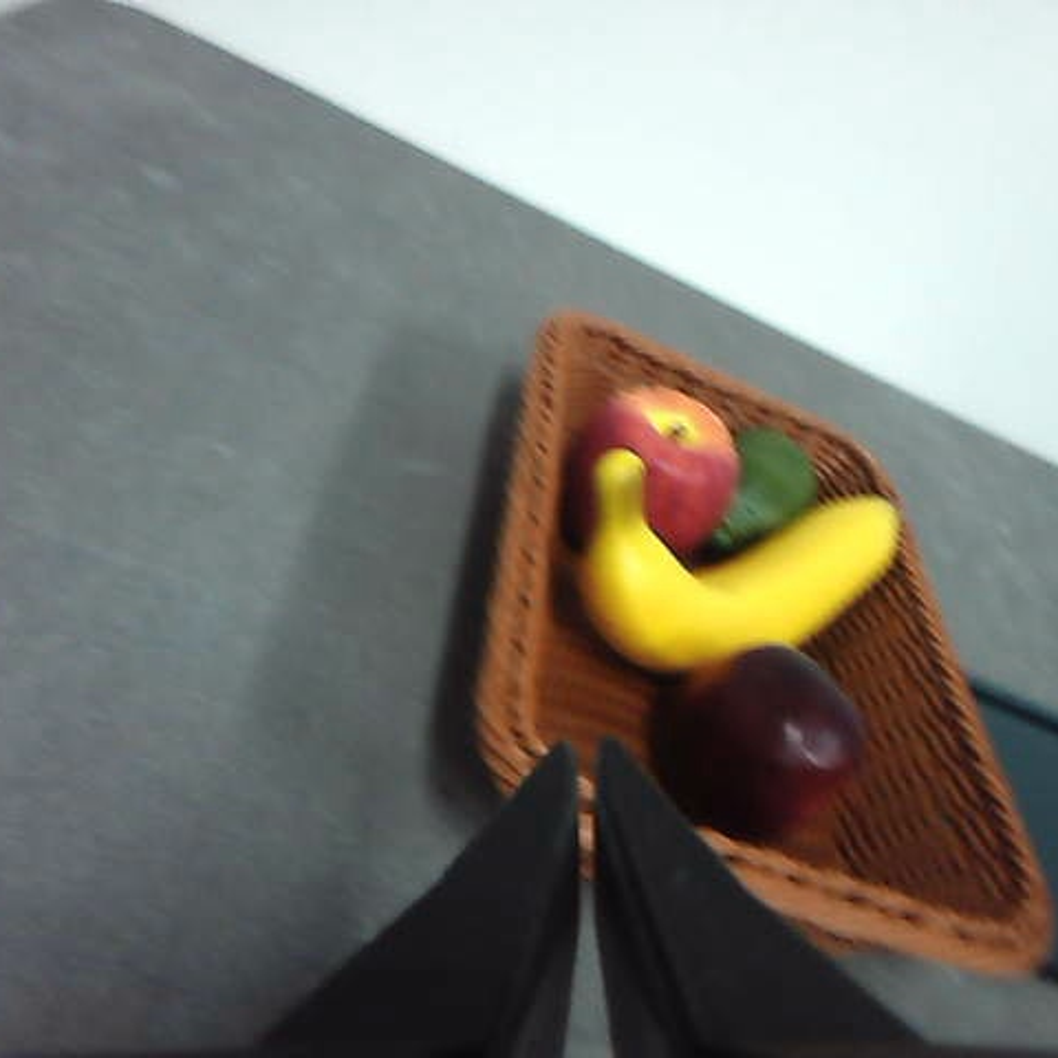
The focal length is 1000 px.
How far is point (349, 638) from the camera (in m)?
0.342
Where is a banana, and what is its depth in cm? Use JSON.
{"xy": [730, 596], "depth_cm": 37.7}
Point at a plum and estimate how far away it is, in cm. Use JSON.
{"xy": [759, 737], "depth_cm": 31.7}
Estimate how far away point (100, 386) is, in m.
0.373
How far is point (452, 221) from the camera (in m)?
0.631
